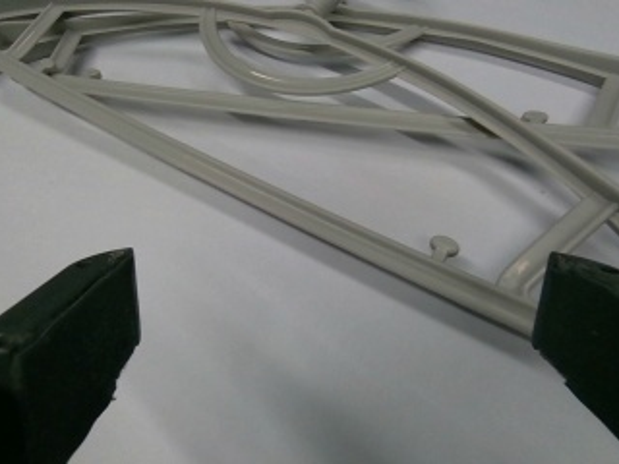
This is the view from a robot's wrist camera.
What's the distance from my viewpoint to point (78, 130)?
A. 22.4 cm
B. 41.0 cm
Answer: A
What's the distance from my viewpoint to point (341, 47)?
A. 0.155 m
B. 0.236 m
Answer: B
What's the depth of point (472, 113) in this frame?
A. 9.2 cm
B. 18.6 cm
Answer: B
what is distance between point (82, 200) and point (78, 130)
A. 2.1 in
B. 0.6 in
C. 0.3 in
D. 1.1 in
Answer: A
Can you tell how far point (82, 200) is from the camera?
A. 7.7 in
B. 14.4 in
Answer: A
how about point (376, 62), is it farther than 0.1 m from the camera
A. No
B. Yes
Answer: B
